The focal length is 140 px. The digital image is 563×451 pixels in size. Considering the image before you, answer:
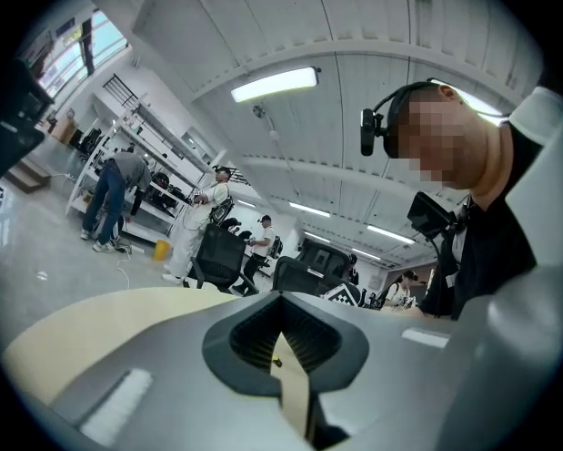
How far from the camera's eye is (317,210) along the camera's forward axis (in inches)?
140.12

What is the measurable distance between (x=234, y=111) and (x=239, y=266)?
8.786 feet

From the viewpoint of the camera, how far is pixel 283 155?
2680 millimetres

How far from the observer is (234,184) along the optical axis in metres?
5.598

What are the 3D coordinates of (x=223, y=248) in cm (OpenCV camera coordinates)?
(-54.7, 21.6, 122.6)

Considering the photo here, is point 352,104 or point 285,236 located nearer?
point 352,104

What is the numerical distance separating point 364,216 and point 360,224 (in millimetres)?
459

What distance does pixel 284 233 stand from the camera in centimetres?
521.7

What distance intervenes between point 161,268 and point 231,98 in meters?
2.966

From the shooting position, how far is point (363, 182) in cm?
213.9

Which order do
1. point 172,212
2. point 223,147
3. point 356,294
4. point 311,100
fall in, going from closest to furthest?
1. point 356,294
2. point 311,100
3. point 223,147
4. point 172,212

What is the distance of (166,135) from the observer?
167.3cm

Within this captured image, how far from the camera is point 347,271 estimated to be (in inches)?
27.81

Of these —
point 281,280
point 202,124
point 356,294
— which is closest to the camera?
point 356,294

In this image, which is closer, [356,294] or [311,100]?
[356,294]

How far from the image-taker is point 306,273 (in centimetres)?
74.7

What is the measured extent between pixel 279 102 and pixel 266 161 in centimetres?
150.5

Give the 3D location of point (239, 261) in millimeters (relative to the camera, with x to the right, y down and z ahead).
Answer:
(-423, 371, 1335)

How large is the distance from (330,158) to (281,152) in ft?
3.276

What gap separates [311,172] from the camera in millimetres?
2598

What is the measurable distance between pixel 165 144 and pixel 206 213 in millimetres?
7725

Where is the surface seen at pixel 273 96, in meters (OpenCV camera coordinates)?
(-0.113, -1.863, 1.533)

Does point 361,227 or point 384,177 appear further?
point 361,227
